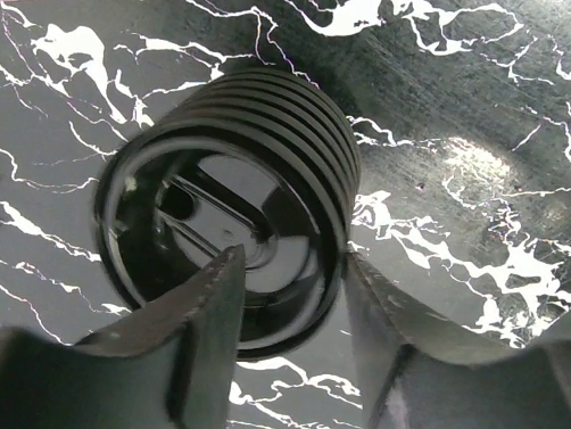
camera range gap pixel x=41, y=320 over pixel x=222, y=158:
7 in
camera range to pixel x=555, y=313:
9 in
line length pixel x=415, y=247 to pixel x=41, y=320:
11 in
